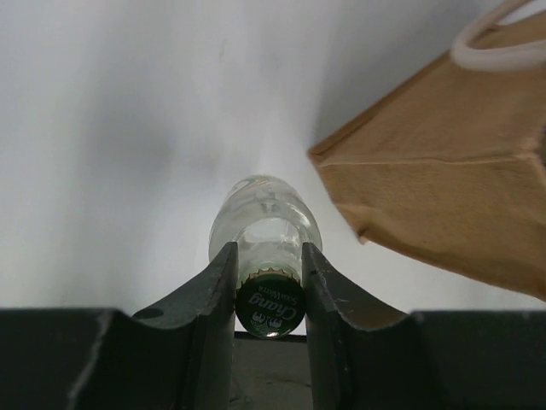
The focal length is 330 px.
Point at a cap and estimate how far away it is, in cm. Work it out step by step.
Location: (270, 302)
Opposite edges: (270, 269), (270, 337)
Apparent size = 337 − 269 = 68 px
Actual size ≈ 2.5 cm
Distance = focal length × actual size ÷ apparent size = 330 × 2.5 ÷ 68 = 12.1 cm
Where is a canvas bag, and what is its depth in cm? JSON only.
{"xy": [435, 175], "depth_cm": 24.6}
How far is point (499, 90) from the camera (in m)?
0.237
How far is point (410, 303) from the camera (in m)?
0.492
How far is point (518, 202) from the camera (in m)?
0.210
